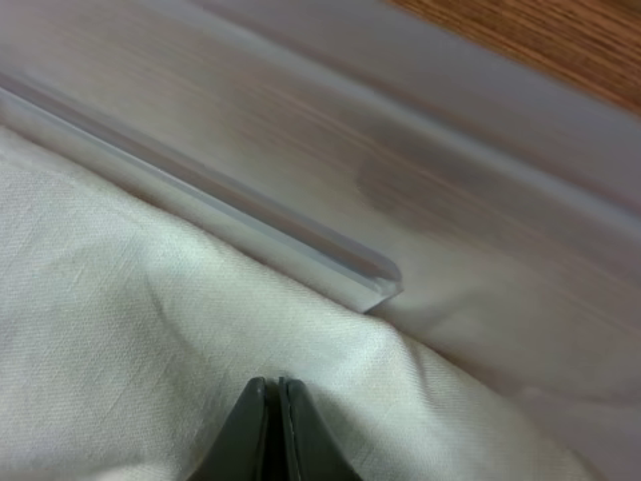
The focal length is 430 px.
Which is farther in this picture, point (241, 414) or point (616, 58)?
point (616, 58)

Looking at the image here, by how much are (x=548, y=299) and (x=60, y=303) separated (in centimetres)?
18.1

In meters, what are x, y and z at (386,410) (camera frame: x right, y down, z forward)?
(0.022, 0.057, 0.148)

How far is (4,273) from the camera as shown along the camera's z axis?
15.0cm

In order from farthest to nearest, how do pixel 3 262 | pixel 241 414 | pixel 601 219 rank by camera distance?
pixel 601 219, pixel 3 262, pixel 241 414

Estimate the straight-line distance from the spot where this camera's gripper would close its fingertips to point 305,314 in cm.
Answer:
5.9

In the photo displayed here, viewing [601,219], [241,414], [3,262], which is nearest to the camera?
[241,414]

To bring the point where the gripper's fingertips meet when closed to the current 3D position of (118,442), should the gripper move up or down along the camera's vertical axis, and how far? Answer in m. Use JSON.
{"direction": "down", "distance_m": 0.035}

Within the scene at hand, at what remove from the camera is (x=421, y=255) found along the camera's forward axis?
169mm

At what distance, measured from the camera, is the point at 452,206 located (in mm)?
172

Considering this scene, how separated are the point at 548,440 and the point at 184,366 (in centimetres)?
12.9

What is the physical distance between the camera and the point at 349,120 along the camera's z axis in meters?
0.174

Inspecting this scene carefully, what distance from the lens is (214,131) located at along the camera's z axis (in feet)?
0.558

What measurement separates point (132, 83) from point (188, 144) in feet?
0.117

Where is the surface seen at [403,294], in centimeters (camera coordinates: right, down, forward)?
(3.1, 2.0, 16.6)

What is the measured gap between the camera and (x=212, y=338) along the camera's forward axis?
151 millimetres

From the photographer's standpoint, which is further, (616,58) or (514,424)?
(616,58)

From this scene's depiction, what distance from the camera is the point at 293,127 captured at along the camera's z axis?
0.565ft

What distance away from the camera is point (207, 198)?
0.166 metres

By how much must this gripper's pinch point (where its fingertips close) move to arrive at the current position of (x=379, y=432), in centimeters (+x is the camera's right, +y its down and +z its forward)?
(2.8, 3.0, 5.3)

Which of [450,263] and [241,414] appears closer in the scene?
[241,414]

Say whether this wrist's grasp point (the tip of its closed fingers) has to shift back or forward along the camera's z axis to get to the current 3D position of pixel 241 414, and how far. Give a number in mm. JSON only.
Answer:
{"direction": "back", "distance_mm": 22}

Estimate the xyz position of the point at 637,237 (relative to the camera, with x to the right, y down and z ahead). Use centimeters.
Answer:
(12.1, -0.1, 17.5)

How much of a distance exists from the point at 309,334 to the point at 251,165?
69 millimetres

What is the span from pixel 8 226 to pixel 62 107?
0.052 metres

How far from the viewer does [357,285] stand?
0.164 m

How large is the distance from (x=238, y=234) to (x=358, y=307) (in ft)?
0.174
